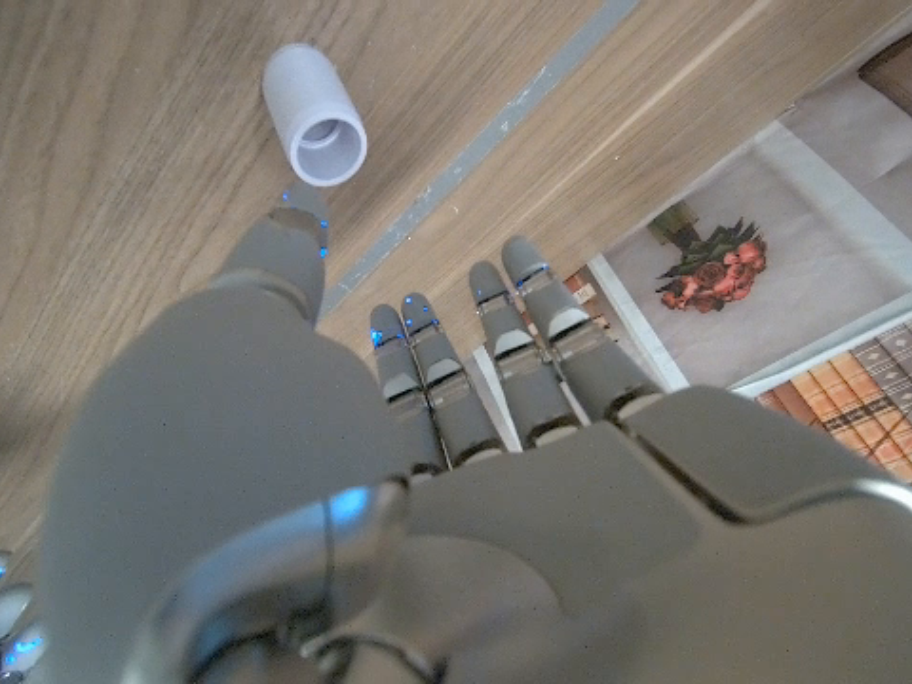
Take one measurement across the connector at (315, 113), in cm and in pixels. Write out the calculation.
True span ≈ 3.1 cm
Opposite edges: (276, 131), (349, 98)
Span in the image = √((349 − 276)² + (131 − 98)²) = 80 px
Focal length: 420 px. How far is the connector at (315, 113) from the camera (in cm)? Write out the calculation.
Depth = focal length × true span / span in the image = 420 × 3.1 / 80 = 16.3 cm
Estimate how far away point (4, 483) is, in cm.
33.8
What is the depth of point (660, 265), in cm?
44.2
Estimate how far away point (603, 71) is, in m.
0.263
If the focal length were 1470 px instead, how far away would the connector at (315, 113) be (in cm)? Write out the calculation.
Depth = focal length × true span / span in the image = 1470 × 3.1 / 80 = 57.0 cm
